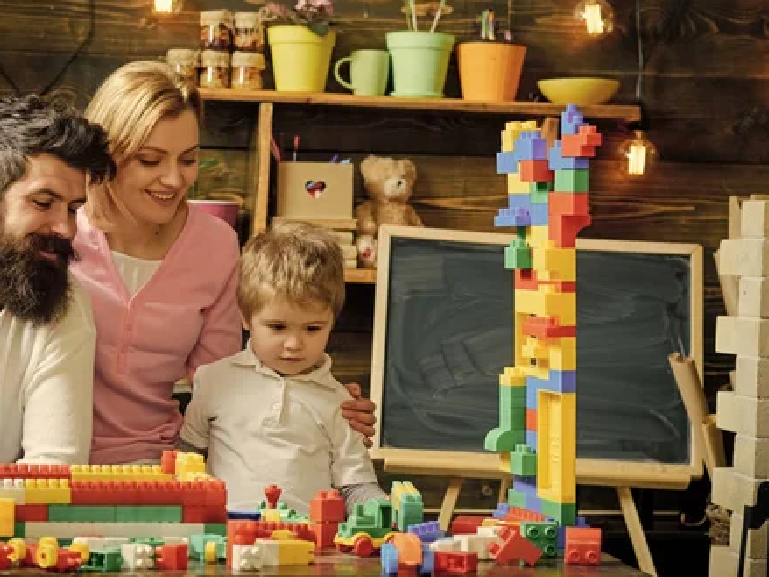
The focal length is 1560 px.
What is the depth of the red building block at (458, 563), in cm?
190.5
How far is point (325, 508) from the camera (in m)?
2.01
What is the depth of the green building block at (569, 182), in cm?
202.3
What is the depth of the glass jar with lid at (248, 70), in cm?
402.0
